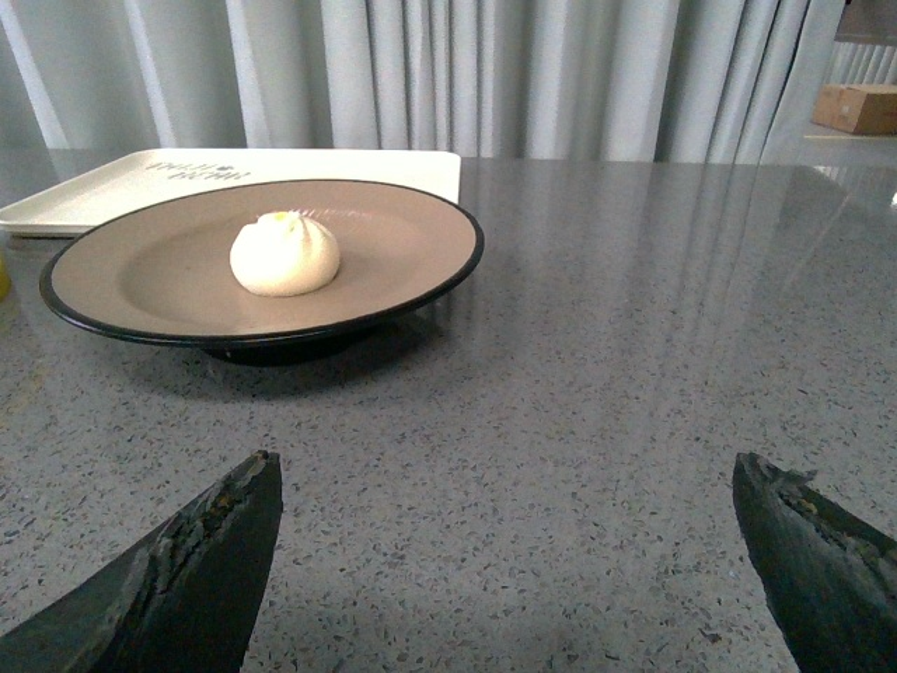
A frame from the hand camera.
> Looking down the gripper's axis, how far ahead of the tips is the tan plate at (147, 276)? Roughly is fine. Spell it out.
two hundred twelve millimetres
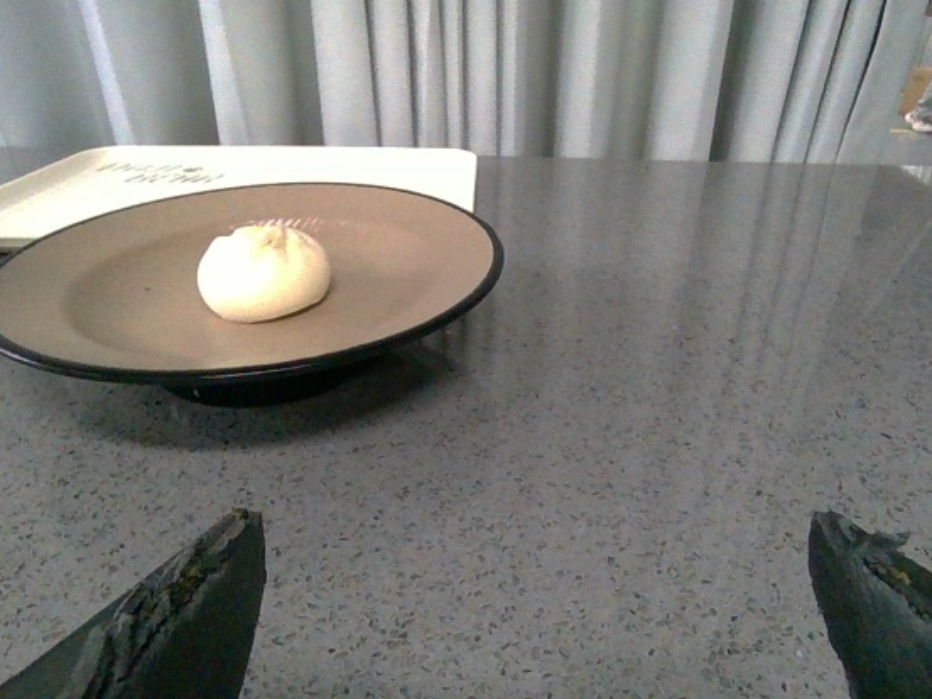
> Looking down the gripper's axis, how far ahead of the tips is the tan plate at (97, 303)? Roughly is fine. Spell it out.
two hundred ten millimetres
